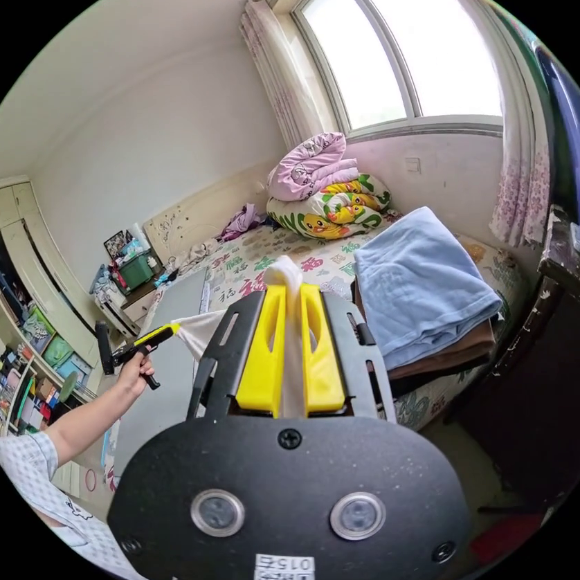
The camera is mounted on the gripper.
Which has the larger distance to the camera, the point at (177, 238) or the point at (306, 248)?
point at (177, 238)
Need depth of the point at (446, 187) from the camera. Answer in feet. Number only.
2.8
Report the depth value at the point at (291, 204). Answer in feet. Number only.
4.5
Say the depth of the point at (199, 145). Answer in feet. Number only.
6.1
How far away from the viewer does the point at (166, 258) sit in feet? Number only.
7.3
